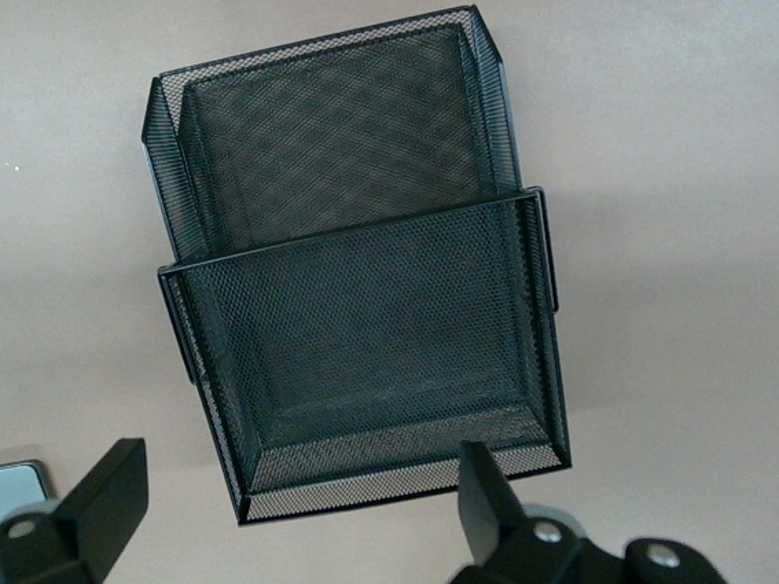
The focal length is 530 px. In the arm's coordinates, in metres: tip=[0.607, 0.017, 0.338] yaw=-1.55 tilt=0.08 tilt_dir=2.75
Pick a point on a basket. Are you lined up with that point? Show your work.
Basket: pixel (362, 272)
Where the gripper would land: (338, 256)
Gap right in the image ≈ 0.022 m
Gap up in the image ≈ -0.013 m
Image right, in the arm's axes = (cos(yaw), sin(yaw)) = (cos(-1.55), sin(-1.55)) = (0.021, -1.000)
Image up, in the arm's axes = (-sin(yaw), cos(yaw)) = (1.000, 0.021)
Move = gap right · image right + gap up · image up = 0.022 · (0.021, -1.000) + (-0.013) · (1.000, 0.021) = (-0.013, -0.022) m
Target = tip + move = (0.607, 0.017) + (-0.013, -0.022) = (0.594, -0.005) m
Distance to move = √((-0.013)² + (-0.022)²) = 0.026 m
Lined up (within 0.02 m)? 0.026 ≥ 0.02, so no
